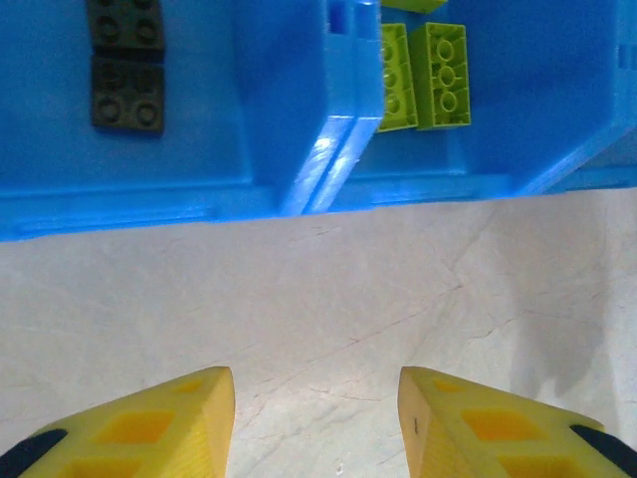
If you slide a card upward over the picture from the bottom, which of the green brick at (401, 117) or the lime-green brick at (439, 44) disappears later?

the lime-green brick

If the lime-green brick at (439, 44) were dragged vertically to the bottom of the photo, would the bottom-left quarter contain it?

no

